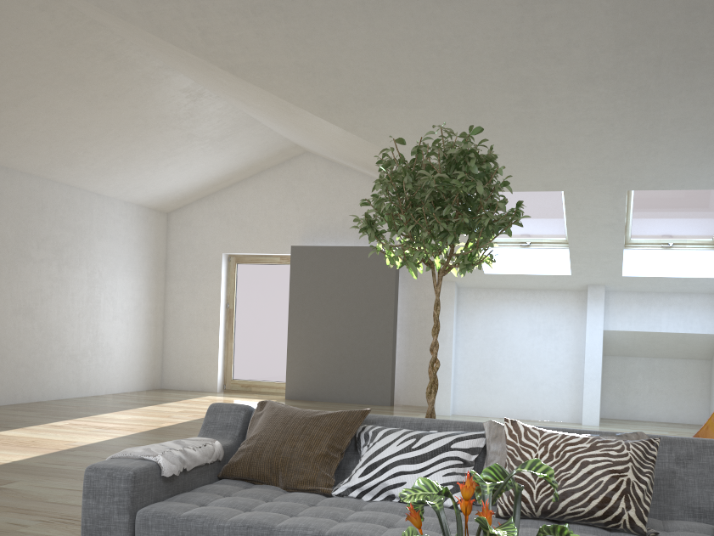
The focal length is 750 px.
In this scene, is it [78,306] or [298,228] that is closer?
[78,306]

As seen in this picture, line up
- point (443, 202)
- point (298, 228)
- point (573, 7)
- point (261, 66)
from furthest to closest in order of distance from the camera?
point (298, 228)
point (261, 66)
point (573, 7)
point (443, 202)

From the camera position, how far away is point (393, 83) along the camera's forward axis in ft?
20.9

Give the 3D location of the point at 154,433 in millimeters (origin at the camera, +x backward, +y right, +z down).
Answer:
(-7108, -1896, 1558)

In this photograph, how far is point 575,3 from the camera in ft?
17.4

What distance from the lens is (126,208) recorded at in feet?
37.0

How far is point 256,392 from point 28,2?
6.63 metres

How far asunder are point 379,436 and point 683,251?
6.72m

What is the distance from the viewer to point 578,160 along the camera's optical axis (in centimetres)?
686

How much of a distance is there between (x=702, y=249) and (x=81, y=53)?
6824 mm

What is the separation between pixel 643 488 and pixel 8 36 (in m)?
6.58

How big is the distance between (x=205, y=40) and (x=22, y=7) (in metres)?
1.58

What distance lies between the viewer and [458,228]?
129 inches

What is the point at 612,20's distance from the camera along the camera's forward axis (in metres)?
5.36

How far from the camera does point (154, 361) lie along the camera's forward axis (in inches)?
467

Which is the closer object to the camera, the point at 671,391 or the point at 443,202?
the point at 443,202

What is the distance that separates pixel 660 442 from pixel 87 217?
916 centimetres

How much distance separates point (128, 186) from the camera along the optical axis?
10.8 m

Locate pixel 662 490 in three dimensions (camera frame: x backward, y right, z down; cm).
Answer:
(-266, 113, 82)

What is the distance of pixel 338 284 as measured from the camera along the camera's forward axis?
35.7 feet

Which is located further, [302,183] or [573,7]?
[302,183]

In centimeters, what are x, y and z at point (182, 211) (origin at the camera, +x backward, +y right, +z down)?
(-1217, -272, -86)

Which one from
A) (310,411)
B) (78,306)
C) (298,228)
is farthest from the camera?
(298,228)
